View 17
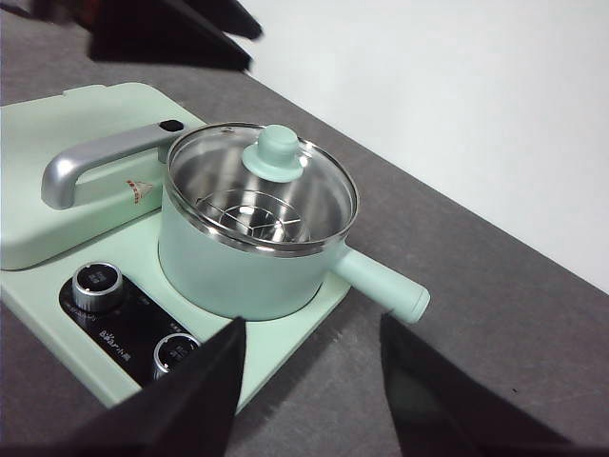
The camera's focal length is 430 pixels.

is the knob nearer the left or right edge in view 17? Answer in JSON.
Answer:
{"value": "left"}
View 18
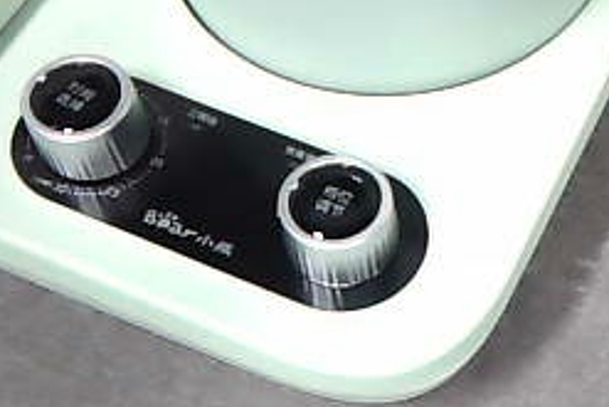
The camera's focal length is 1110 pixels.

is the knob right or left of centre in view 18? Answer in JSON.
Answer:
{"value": "left"}
